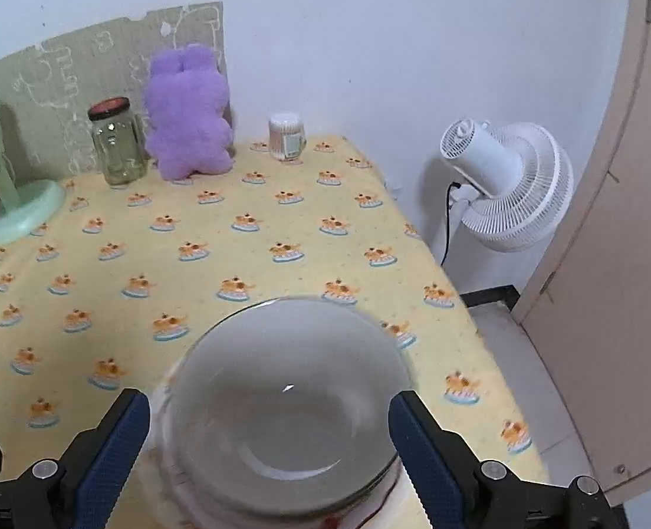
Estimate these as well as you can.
Is the grey bowl @ 291,396 more than 5 inches from where the picture was taken? True or false?
True
Which is the more distant of the white floor fan @ 507,184 and the surface at 449,171?
surface at 449,171
The surface at 347,295 — depth? (Unit: inches)
15.7
the depth at the surface at 568,335? (Unit: inches)
42.5
